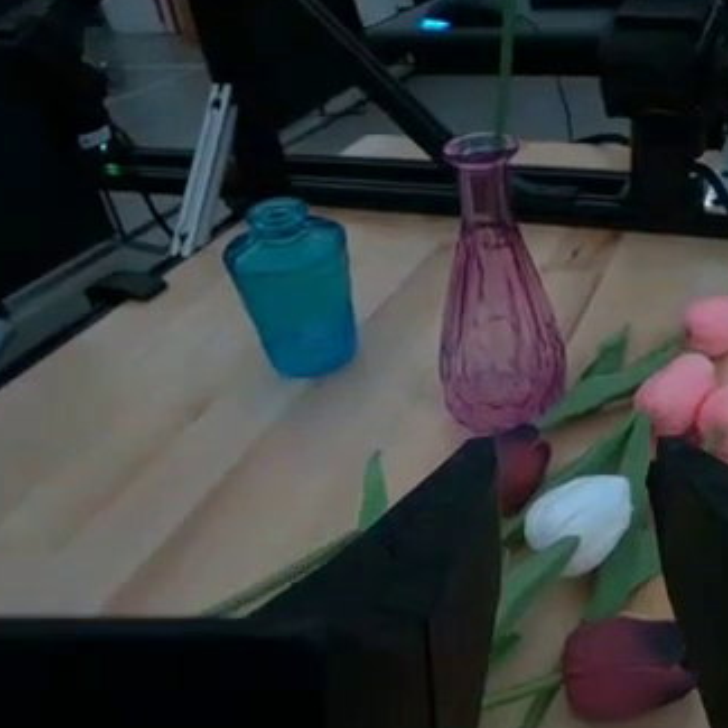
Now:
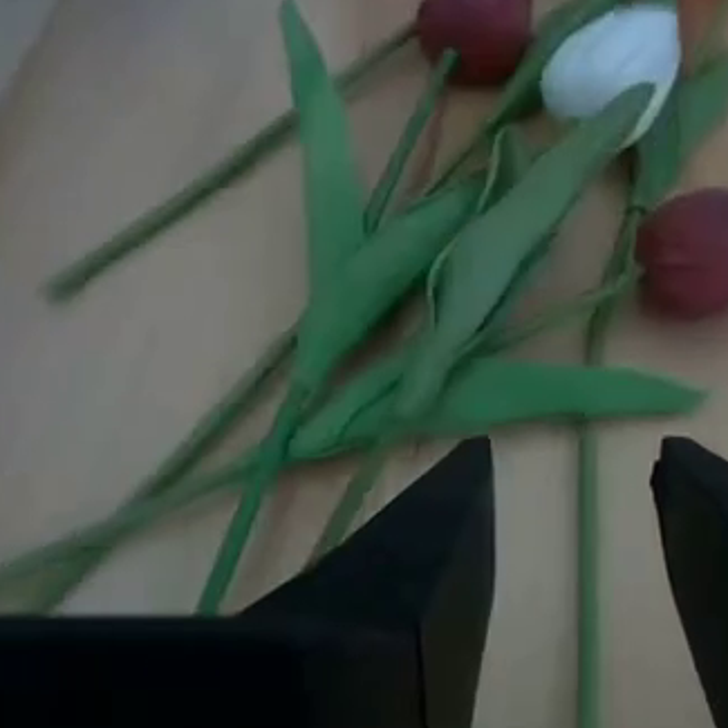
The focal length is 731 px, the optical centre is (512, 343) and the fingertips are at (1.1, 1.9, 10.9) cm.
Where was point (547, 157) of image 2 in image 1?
[502, 577]
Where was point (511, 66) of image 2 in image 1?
[520, 503]
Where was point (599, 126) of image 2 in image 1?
[540, 560]
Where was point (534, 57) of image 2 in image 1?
[531, 500]
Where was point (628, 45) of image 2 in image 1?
[580, 503]
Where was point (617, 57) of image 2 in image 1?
[570, 510]
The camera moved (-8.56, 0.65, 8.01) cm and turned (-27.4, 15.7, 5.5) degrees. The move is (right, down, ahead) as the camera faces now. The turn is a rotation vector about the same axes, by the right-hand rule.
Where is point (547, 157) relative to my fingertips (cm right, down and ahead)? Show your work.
Same point in image 1: (502, 577)
Lens distortion: small
Without the rotation = (502, 577) rotated by (27.4, -15.7, -5.5) degrees = (302, 229)
Shift in x = 302 - 547 = -245 px
Pixels from centre = 302 - 512 = -210 px
Depth = (focal length × move right - pixels from centre × move ahead) / shift = (731 × (-8.56) - (-210) × 8.01) / (-245) = (-6257.36 - (-1682.1)) / (-245) = -4575.26 / (-245) = 18.7 cm
Right of the camera = (x - centre x) × depth / focal length = (547 - 512) × 18.7 / 731 = 0.9 cm
Down from the camera = (y - centre y) × depth / focal length = (157 - 343) × 18.7 / 731 = -4.8 cm
Offset = (right, down, depth) - fingertips = (0.9, -4.8, 18.7) - (1.1, 1.9, 10.9) = (-0.2, -6.7, 7.8) cm
Between the fingers? no
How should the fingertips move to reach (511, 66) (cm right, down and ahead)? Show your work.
Same point in image 1: (520, 503)
Lens distortion: small
Without the rotation = (520, 503) rotated by (27.4, -15.7, -5.5) degrees = (309, 153)
Shift in x = 309 - 511 = -202 px
Pixels from centre = 309 - 512 = -203 px
Depth = (focal length × move right - pixels from centre × move ahead) / shift = (731 × (-8.56) - (-203) × 8.01) / (-202) = (-6257.36 - (-1626.03)) / (-202) = -4631.33 / (-202) = 22.9 cm
Right of the camera = (x - centre x) × depth / focal length = (511 - 512) × 22.9 / 731 = 0.0 cm
Down from the camera = (y - centre y) × depth / focal length = (66 - 343) × 22.9 / 731 = -8.7 cm
Offset = (right, down, depth) - fingertips = (0.0, -8.7, 22.9) - (1.1, 1.9, 10.9) = (-1.1, -10.6, 12.0) cm
Between the fingers? no
